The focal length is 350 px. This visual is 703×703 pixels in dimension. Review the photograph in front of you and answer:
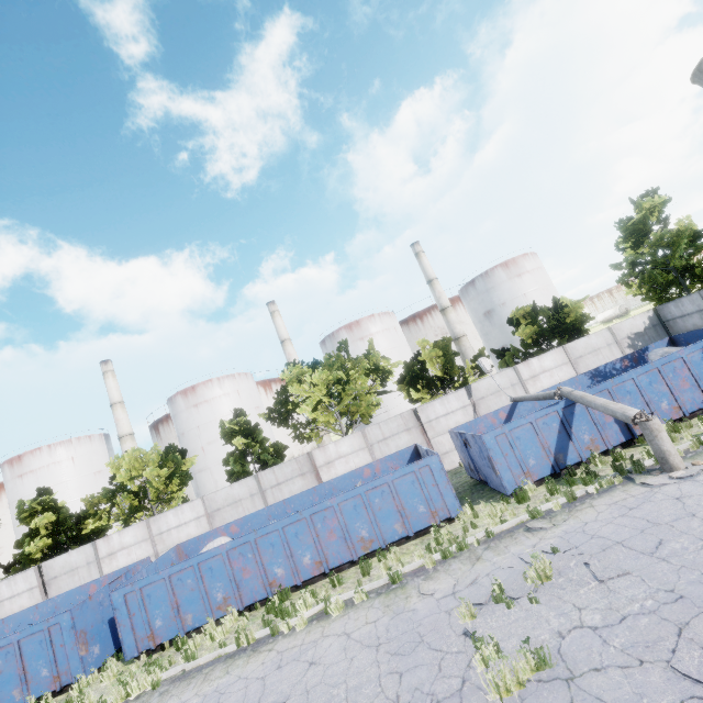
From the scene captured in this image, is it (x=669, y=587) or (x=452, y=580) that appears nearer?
(x=669, y=587)

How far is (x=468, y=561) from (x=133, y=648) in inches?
430

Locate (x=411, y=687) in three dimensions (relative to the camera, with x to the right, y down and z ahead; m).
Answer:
(1.01, 5.64, 5.91)

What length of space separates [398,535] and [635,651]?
740cm

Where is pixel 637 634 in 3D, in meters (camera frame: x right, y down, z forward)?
(4.22, 4.17, 5.18)

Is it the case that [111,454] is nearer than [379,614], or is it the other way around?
[379,614]

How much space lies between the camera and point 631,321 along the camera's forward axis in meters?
20.0

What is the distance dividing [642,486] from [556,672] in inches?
249

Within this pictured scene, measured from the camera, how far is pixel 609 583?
251 inches

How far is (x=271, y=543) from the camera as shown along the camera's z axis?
38.3 feet

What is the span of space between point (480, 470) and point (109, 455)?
6070 centimetres

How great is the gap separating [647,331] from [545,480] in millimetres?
14019

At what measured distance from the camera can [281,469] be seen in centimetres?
1869

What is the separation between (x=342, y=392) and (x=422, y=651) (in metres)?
15.5

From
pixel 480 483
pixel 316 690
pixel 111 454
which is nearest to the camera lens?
pixel 316 690

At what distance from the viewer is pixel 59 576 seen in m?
18.1

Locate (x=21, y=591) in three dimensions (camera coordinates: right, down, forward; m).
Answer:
(-16.71, 12.15, 17.80)

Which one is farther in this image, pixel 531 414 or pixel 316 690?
pixel 531 414

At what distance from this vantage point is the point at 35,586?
1783 centimetres

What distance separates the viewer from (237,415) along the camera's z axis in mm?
24516

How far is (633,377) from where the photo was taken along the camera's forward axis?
40.5 feet

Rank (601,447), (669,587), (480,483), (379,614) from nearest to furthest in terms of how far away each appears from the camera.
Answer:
(669,587) < (379,614) < (601,447) < (480,483)

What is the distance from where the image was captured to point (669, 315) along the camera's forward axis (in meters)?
19.5
